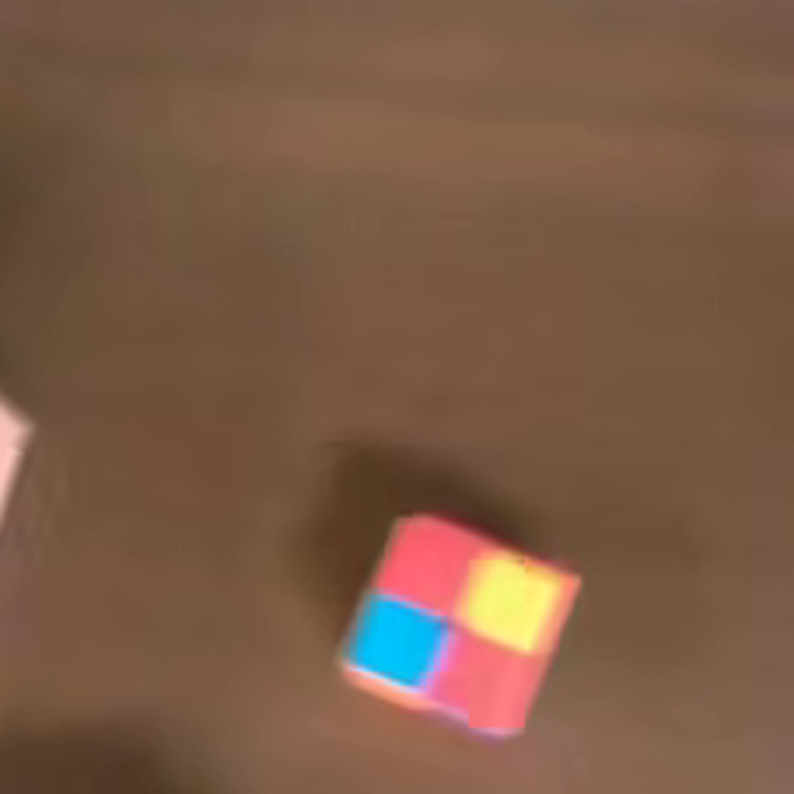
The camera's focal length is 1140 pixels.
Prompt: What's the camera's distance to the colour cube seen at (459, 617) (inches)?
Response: Its depth is about 12.7 in.

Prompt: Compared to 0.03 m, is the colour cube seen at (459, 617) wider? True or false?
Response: True.

